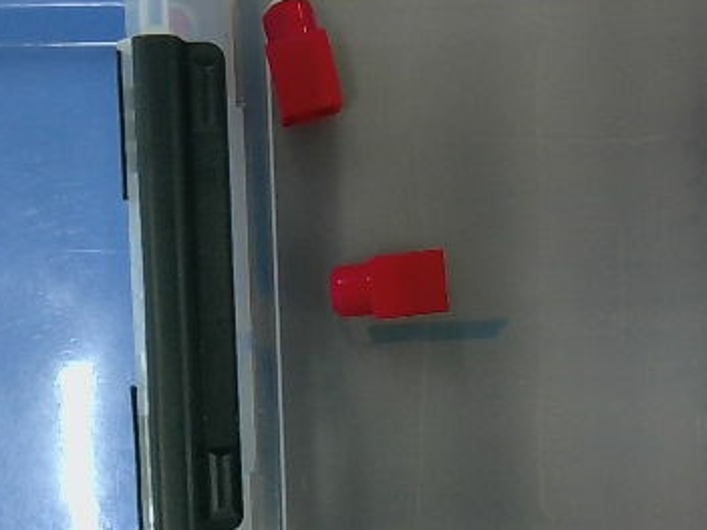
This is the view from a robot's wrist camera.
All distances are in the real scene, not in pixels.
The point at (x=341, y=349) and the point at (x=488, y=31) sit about 0.185 m from each other.
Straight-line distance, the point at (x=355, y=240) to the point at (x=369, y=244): 0.008 m.
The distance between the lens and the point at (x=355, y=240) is 0.503 m.
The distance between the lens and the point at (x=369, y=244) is 0.503 m.
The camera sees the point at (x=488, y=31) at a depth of 0.509 m.
